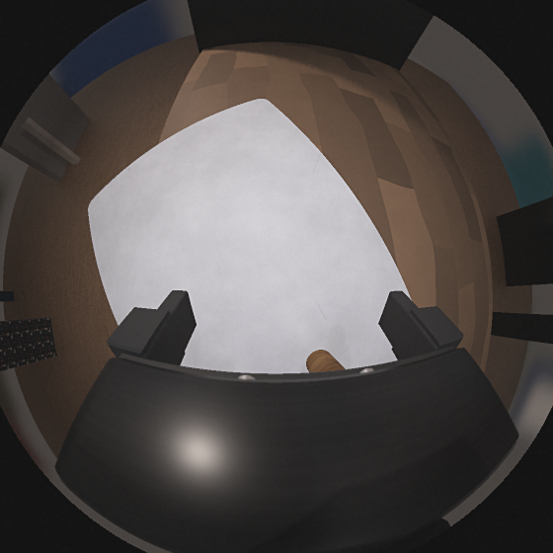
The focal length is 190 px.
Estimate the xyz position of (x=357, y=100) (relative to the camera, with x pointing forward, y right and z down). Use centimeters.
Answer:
(17.7, 12.2, -26.3)

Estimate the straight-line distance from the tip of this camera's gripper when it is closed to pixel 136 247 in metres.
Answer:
0.16

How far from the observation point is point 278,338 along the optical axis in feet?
0.49

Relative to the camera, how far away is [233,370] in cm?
14.6

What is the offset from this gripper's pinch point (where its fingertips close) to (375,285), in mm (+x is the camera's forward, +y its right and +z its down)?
(61, 82, -9)

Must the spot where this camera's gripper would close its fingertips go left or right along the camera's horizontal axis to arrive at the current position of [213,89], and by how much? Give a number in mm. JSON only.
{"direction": "left", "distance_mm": 98}

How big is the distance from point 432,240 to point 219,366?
259 millimetres

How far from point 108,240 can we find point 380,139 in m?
0.34

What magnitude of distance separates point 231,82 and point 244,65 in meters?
0.07

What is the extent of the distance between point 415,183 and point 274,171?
6.85 inches

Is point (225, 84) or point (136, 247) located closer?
point (136, 247)

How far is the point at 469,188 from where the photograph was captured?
180 mm

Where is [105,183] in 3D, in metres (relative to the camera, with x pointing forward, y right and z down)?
(0.799, -1.163, -0.633)

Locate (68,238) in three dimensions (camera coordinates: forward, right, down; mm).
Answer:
(759, -1515, -277)

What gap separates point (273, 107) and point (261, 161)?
0.314 feet

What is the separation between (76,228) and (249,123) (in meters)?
1.51

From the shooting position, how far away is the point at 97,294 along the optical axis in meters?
0.76

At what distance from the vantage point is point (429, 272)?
0.16m

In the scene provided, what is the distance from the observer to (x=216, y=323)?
0.15m

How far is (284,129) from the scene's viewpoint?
163mm

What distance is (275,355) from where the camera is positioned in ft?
0.49

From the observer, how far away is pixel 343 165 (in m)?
0.17
